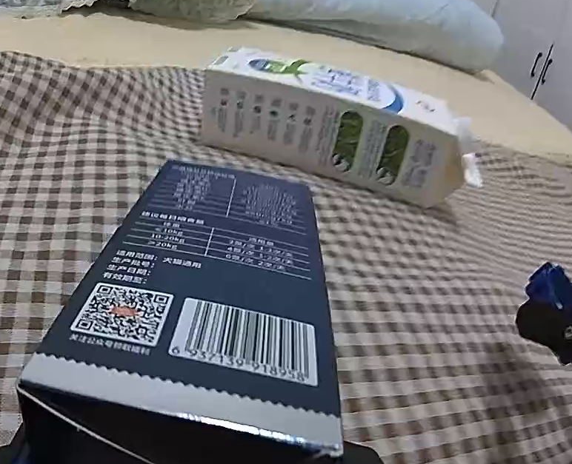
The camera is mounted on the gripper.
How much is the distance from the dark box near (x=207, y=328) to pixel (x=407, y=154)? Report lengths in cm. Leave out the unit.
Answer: 26.0
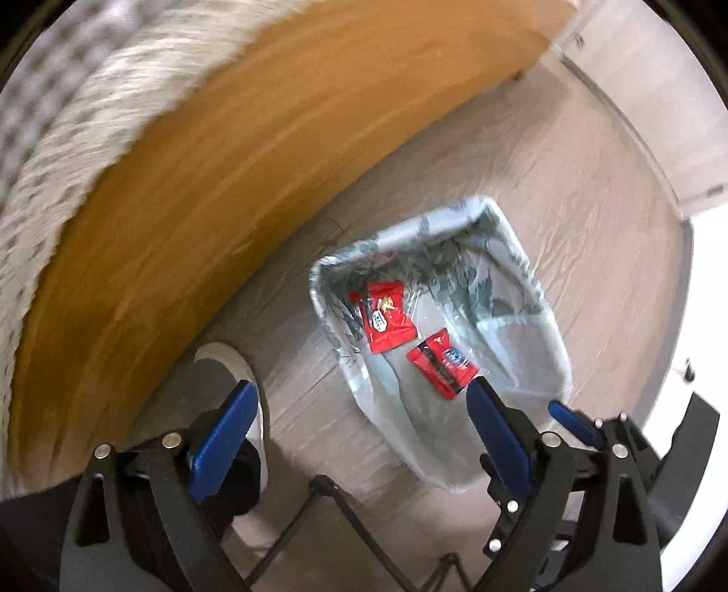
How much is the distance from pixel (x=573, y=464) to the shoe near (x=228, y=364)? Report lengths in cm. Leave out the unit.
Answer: 37.3
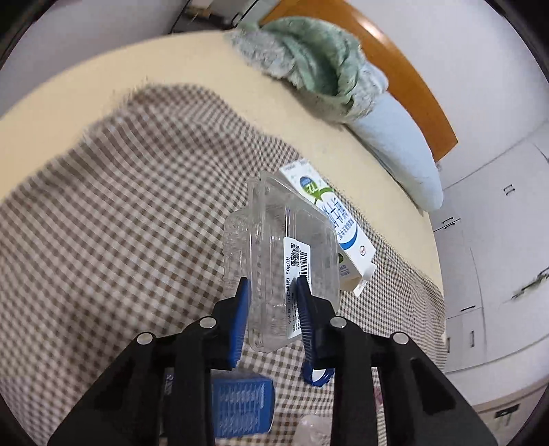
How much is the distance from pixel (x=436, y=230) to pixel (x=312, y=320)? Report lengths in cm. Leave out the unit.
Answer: 197.9
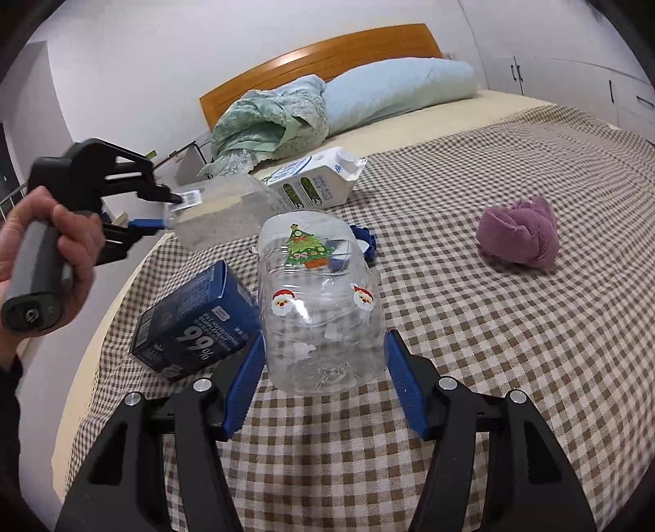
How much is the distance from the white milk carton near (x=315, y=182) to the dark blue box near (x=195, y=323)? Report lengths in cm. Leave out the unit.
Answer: 25.7
